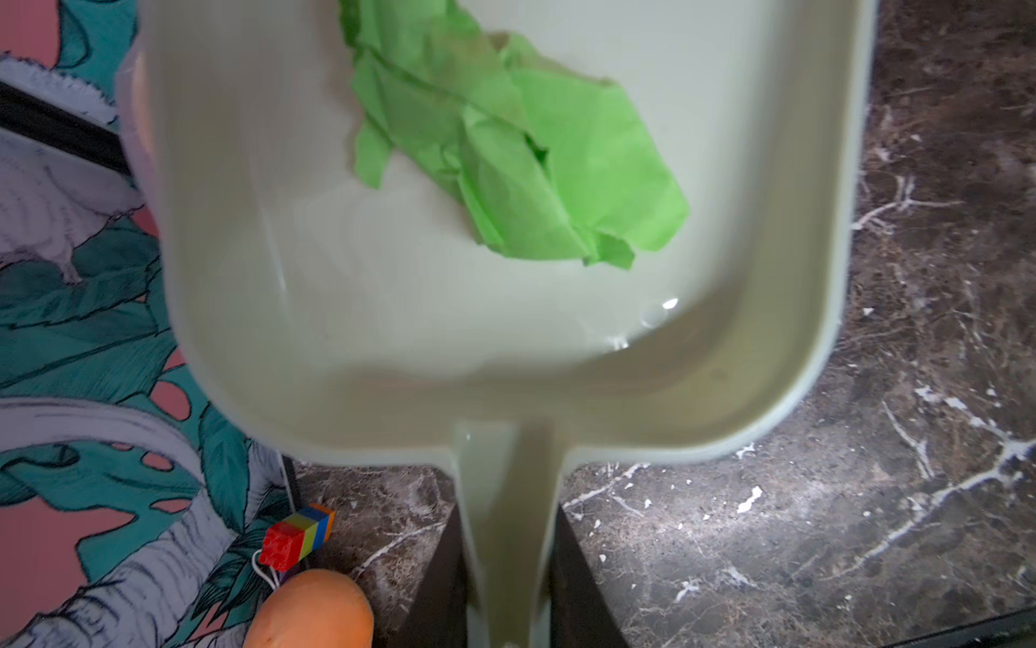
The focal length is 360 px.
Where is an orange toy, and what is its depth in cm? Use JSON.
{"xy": [314, 613], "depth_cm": 35.1}
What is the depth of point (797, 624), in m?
0.34
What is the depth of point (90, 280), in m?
0.38
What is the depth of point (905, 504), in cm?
32.8
